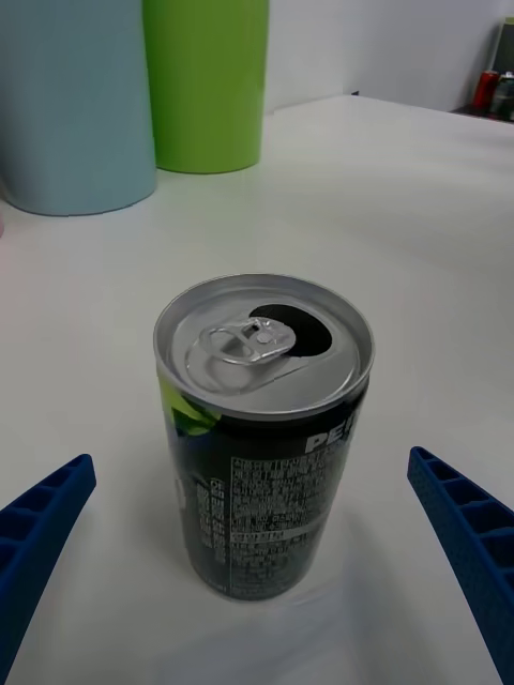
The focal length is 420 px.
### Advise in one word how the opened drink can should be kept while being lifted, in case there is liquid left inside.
Upright

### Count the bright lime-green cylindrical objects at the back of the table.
Just one

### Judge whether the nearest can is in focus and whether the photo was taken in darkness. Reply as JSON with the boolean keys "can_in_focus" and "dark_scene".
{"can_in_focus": true, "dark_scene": false}

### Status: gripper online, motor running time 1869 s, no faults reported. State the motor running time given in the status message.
The motor running time is 1869 s.

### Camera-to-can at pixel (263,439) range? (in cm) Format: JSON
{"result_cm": 8.8}

